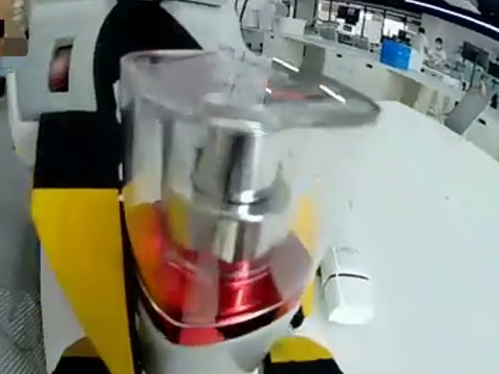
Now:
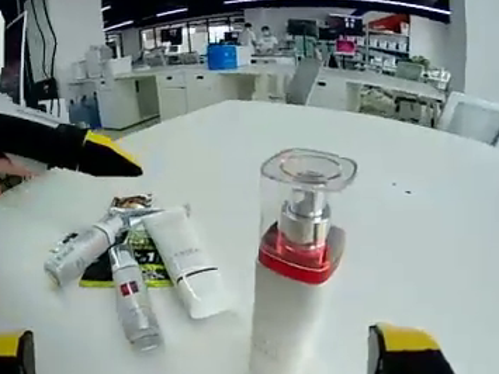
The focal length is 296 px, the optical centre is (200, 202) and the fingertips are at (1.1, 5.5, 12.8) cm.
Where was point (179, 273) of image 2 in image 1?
[334, 269]
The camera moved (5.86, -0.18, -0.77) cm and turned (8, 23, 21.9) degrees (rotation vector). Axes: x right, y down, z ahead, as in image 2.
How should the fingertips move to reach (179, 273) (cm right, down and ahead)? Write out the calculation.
Match in image 1: (334, 269)
Lens distortion: too large to triangulate
Estimated depth ~ 26.7 cm
Right of the camera ~ -1.9 cm
Down from the camera ~ 6.6 cm
From the fingertips = (right, down, depth) - fingertips = (-1.9, 6.6, 26.7) - (1.1, 5.5, 12.8) = (-3.0, 1.1, 13.9) cm
Would closing now pinch that exact spot? no
